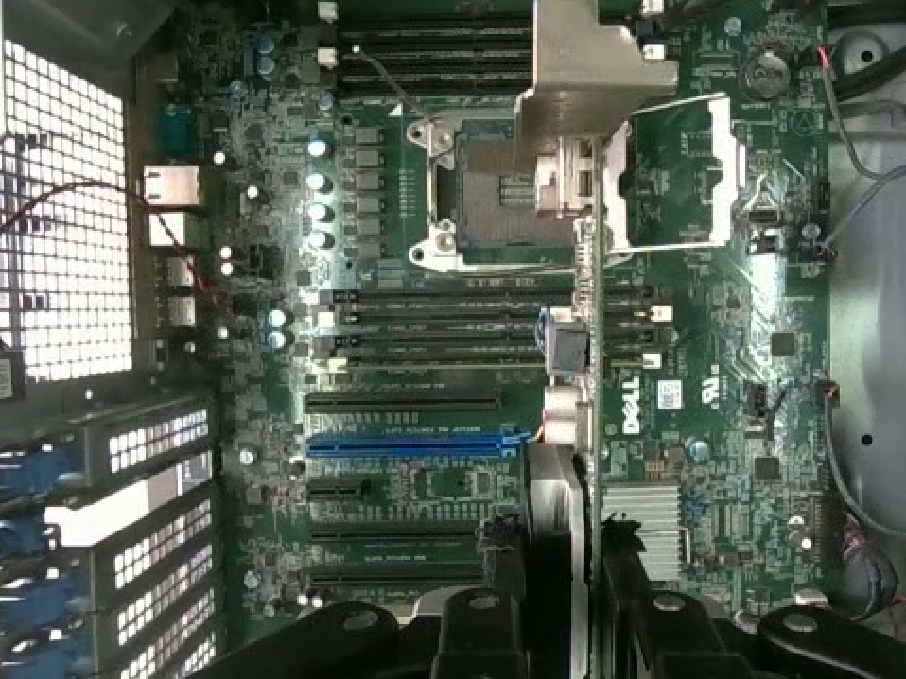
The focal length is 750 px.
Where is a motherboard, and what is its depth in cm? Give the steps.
Position in the image: (398, 341)
Edge pixels: (193, 324), (826, 293)
Apparent size = sqrt((826 - 193)^2 + (324 - 293)^2) = 634 px
True size: about 29.4 cm
Distance from the camera = focal length * true size / apparent size = 750 * 29.4 / 634 = 34.8 cm
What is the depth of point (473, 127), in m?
0.343
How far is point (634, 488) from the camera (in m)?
0.343
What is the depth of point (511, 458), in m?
0.350
